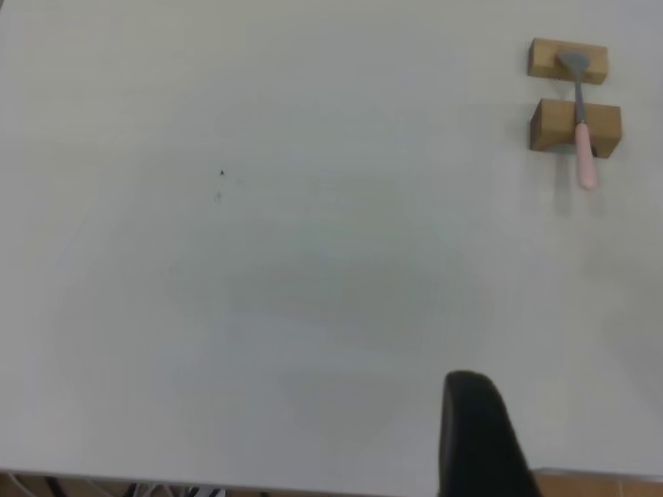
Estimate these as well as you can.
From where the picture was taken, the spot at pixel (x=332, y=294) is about 20.3 inches away.
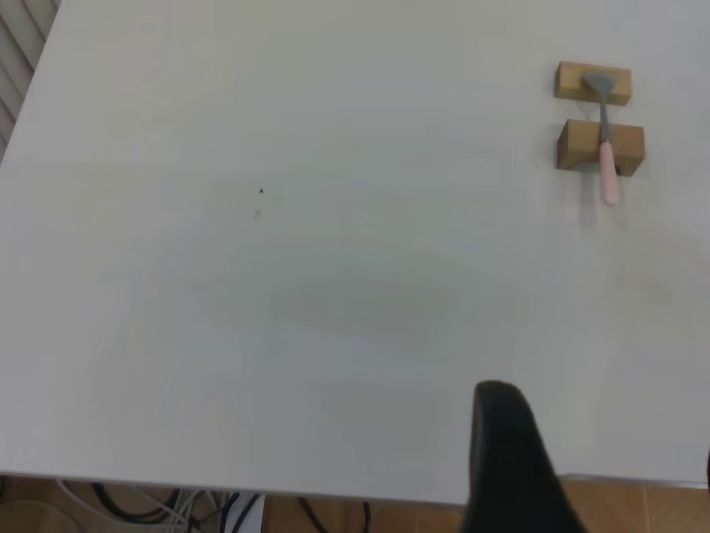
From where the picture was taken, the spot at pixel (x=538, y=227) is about 21.7 inches away.
